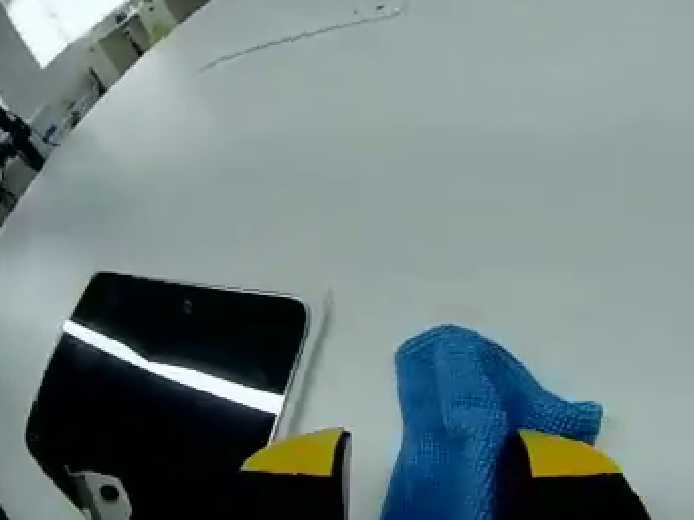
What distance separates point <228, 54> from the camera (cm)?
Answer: 51.7 cm
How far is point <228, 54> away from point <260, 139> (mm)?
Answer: 293 mm
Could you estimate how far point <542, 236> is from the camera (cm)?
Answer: 17.2 cm
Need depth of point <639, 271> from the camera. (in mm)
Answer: 143 mm
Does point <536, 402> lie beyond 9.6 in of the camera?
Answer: no
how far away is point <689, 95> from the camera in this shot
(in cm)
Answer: 18.4 cm
